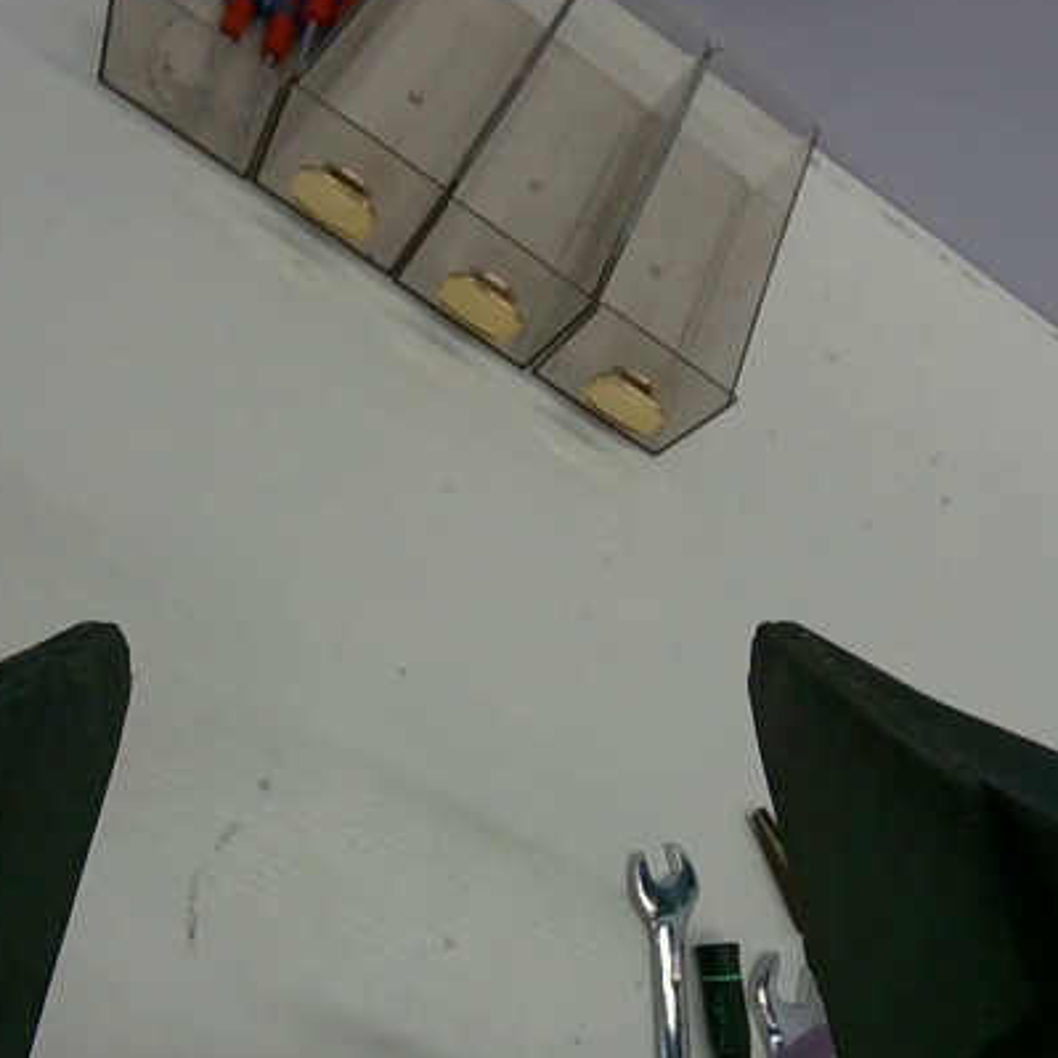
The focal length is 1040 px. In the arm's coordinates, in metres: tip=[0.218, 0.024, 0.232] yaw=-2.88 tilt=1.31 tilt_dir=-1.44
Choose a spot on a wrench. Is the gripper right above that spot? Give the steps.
Wrench: at (661, 900)
Going straight down, the gripper lands at: (162, 827)
Offset right in the picture ≈ 0.204 m
Offset up in the picture ≈ -0.022 m
Picture right, in the arm's axes = (cos(yaw), sin(yaw)) = (cos(-2.88), sin(-2.88)) = (-0.966, -0.259)
Picture up, in the arm's axes = (-sin(yaw), cos(yaw)) = (0.259, -0.966)
Move = offset right × picture right + offset up × picture up = 0.204 × (-0.966, -0.259) + (-0.022) × (0.259, -0.966) = (-0.203, -0.032) m
Goal = tip + move = (0.218, 0.024) + (-0.203, -0.032) = (0.015, -0.008) m
Length of the move = √((-0.203)² + (-0.032)²) = 0.206 m
Lined up (within 0.02 m)? 0.206 ≥ 0.02, so no
